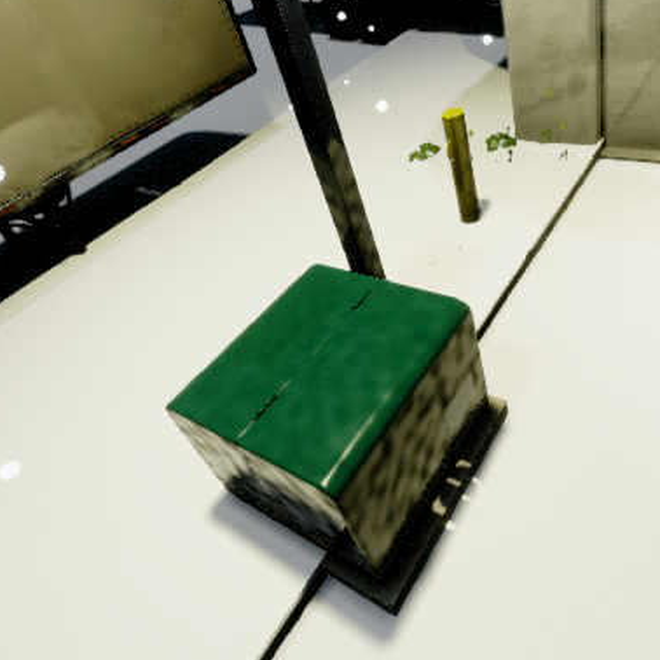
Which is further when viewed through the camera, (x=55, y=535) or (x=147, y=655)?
(x=55, y=535)

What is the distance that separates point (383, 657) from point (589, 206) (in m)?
4.36

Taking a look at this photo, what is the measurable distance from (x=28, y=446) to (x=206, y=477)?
1792 millimetres

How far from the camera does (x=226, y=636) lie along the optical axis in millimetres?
3415

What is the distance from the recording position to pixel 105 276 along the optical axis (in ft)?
22.5

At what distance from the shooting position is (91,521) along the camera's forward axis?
4323mm

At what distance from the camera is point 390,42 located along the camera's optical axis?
10.6 meters

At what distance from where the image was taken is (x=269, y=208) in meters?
6.93

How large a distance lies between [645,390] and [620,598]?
1.42m

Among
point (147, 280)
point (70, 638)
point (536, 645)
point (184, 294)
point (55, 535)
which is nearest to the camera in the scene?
point (536, 645)

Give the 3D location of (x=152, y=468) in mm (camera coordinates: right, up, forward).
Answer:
(-1243, -973, 4480)

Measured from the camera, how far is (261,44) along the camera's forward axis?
14266mm

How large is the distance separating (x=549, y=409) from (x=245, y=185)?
206 inches

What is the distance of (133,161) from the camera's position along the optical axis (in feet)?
33.6

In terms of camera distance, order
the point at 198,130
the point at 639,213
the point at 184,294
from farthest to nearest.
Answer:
the point at 198,130, the point at 184,294, the point at 639,213

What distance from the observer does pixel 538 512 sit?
134 inches

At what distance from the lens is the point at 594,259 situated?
476cm

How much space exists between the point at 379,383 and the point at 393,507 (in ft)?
2.24

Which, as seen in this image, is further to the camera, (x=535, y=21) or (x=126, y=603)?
(x=535, y=21)

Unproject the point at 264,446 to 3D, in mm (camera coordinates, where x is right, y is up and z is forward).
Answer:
(-300, -561, 2982)

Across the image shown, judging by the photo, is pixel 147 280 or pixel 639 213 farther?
pixel 147 280

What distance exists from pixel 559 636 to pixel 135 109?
6995 mm

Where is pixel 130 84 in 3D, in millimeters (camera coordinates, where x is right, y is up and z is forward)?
(-2382, 3034, 6962)
